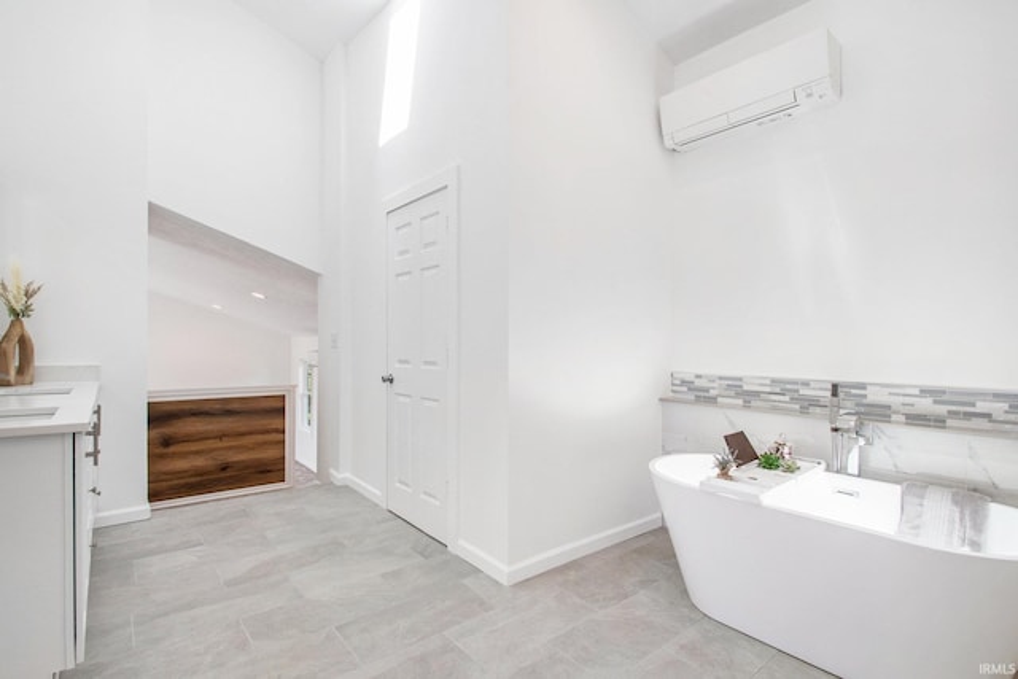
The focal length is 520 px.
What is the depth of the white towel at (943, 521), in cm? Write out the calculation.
Edge pixels: (900, 510), (987, 522)
True span ~ 31.6 cm
Apparent span = sqrt((987 - 900)**2 + (522 - 510)**2) = 88 px
Depth = focal length * true span / apparent span = 520 * 31.6 / 88 = 186.7 cm
